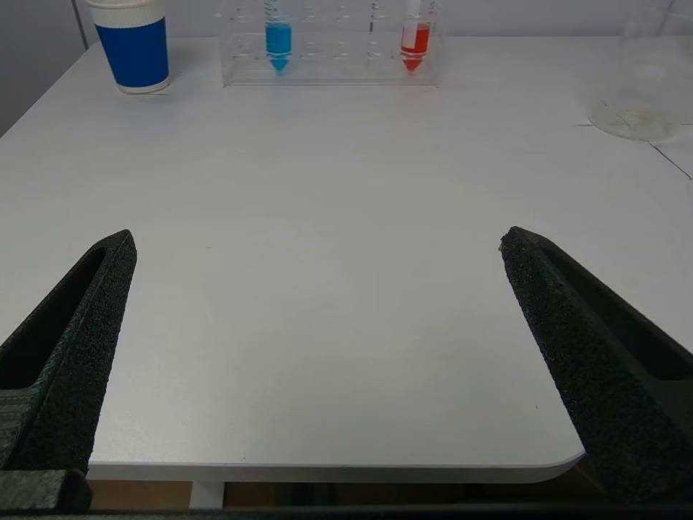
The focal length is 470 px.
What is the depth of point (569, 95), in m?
0.501
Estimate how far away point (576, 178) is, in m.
0.380
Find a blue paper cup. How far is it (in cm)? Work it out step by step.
Pixel: (120, 38)
Endpoints: (103, 47), (165, 43)
Span in the image = √((165 - 103)² + (47 - 43)²) = 62 px
Actual span ≈ 6.4 cm
Distance = focal length · actual span / span in the image = 470 · 6.4 / 62 = 48.5 cm
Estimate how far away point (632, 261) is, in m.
0.307
